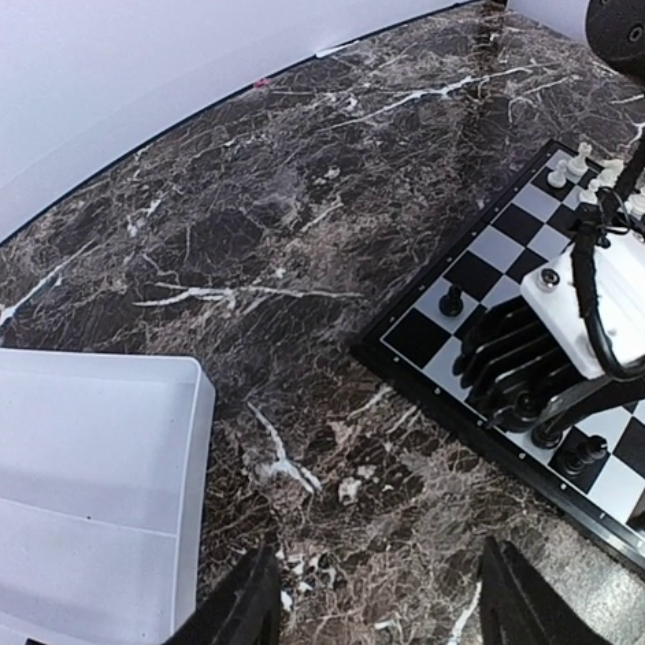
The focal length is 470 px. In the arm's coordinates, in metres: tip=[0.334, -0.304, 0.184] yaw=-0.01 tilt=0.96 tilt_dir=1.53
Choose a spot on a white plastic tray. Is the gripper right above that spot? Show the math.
White plastic tray: pixel (66, 455)
Spot straight below the gripper: (367, 572)
Gap right in the image ≈ -0.202 m
Gap up in the image ≈ 0.057 m
Image right, in the arm's axes = (cos(yaw), sin(yaw)) = (cos(-0.01), sin(-0.01)) = (1.000, -0.010)
Image up, in the arm's axes = (-sin(yaw), cos(yaw)) = (0.010, 1.000)
Move = gap right × image right + gap up × image up = -0.202 × (1.000, -0.010) + 0.057 × (0.010, 1.000) = (-0.201, 0.059) m
New position = tip + move = (0.334, -0.304) + (-0.201, 0.059) = (0.133, -0.245) m
Distance to move = √((-0.201)² + 0.059²) = 0.209 m
Lined up (within 0.02 m)? 0.209 ≥ 0.02, so no
